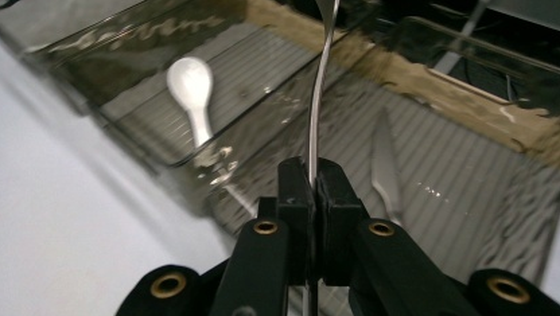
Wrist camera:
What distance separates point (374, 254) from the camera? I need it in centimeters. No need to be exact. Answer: 6
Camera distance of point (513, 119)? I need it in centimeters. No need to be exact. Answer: 27
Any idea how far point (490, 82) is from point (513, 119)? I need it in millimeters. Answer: 41
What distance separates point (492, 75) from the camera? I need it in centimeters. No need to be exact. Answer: 27
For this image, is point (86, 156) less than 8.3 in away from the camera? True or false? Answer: False.
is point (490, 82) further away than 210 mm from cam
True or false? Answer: True.
